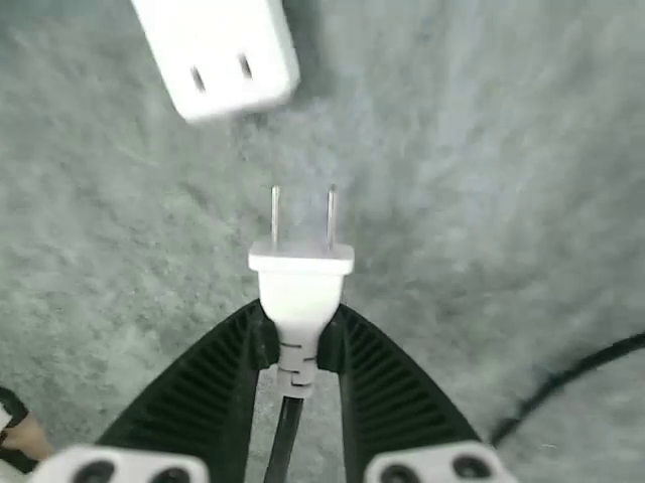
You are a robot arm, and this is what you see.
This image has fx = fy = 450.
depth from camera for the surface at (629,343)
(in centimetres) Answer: The depth of the surface at (629,343) is 16cm.
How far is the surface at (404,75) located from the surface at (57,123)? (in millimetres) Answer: Between the surface at (404,75) and the surface at (57,123), the distance is 103mm.
